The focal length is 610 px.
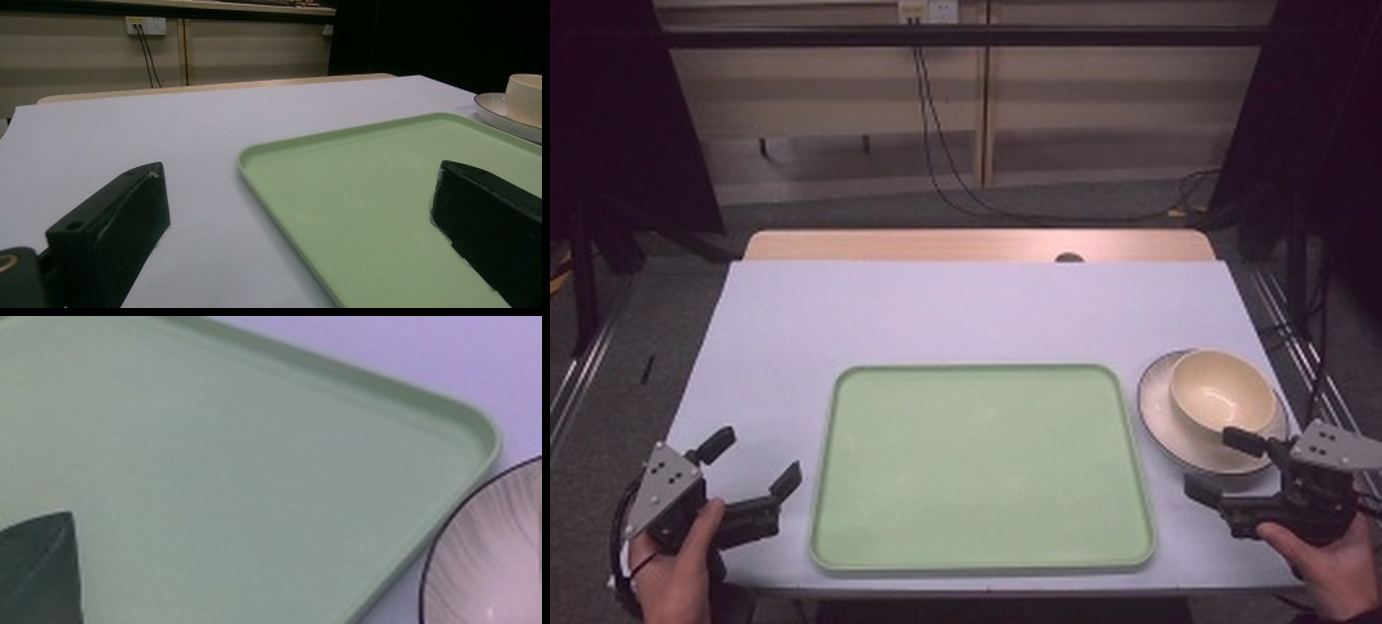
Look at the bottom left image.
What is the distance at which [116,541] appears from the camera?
262mm

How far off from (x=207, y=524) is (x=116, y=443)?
8.5cm

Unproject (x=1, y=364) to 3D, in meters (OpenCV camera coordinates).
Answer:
(-0.178, -0.069, 0.402)

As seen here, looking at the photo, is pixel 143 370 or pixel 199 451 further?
pixel 143 370

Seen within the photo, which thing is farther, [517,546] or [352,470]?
[352,470]

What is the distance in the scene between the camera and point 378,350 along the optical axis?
0.371 metres

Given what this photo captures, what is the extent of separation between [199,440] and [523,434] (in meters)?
0.159

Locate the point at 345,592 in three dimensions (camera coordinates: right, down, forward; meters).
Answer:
(0.028, 0.046, 0.226)

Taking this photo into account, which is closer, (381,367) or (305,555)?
(305,555)

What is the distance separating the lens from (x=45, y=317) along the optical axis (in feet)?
1.484

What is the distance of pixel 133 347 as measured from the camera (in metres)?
0.397

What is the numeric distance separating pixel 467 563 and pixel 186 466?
144 mm

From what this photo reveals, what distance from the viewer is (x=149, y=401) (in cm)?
34.5

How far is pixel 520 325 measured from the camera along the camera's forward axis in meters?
0.379

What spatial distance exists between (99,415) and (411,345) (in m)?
0.190

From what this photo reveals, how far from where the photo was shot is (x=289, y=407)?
0.327 metres

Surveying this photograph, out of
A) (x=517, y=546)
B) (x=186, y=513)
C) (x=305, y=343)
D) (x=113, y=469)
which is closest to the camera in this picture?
(x=517, y=546)

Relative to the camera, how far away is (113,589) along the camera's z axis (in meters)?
0.241

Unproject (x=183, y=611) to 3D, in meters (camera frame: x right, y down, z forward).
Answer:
(-0.033, 0.054, 0.228)

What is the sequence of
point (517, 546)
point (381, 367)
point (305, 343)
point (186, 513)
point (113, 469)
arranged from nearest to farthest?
point (517, 546) < point (186, 513) < point (113, 469) < point (381, 367) < point (305, 343)

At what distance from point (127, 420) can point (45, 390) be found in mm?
72

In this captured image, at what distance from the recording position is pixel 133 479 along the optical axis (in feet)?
0.962

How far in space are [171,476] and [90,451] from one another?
53 millimetres
